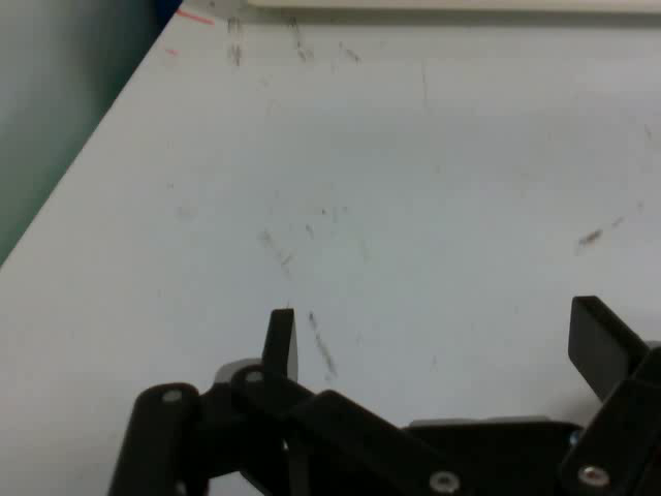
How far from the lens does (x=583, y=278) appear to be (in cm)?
29.5

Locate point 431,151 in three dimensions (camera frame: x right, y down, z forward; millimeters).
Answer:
(58, -56, 363)

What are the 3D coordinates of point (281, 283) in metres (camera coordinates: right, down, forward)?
(-0.024, 0.018, 0.300)

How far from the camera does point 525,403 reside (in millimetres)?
255

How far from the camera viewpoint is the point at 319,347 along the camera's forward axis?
0.274 metres

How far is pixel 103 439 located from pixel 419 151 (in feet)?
0.737

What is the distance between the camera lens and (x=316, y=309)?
28.8cm

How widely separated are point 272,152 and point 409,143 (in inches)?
3.20

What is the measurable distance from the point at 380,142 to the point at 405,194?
4.8 cm

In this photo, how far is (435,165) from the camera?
1.161ft

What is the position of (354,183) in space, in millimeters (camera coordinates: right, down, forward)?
(13, -36, 346)

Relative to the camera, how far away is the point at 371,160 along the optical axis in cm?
35.9

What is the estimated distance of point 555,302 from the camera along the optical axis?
28.6 centimetres

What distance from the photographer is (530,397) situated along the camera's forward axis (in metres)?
0.256

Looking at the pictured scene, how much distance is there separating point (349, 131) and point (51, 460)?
0.236 metres

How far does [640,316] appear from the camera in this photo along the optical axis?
27.9 cm
